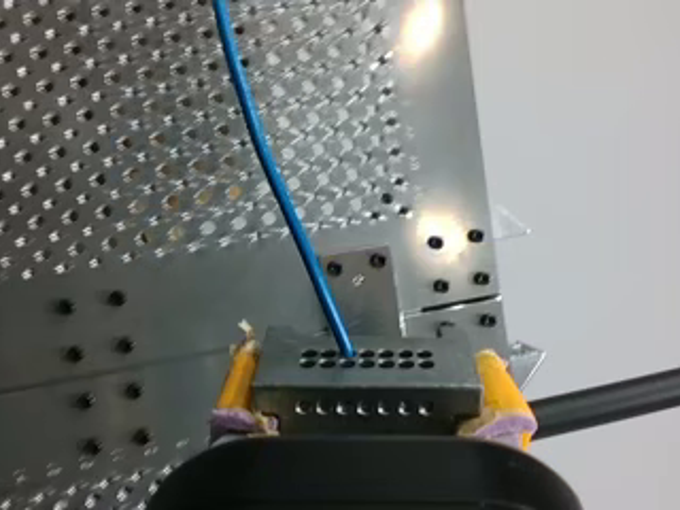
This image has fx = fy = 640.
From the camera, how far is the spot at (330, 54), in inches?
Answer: Approximately 16.7 in.
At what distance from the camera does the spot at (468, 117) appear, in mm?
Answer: Approximately 438 mm.
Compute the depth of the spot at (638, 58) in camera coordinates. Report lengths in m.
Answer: Approximately 0.479 m.
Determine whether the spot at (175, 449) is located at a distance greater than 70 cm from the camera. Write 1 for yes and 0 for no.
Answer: 0
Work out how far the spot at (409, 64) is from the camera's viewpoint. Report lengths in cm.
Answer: Approximately 43.0 cm.
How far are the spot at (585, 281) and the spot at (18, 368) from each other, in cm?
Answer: Approximately 39.9 cm.
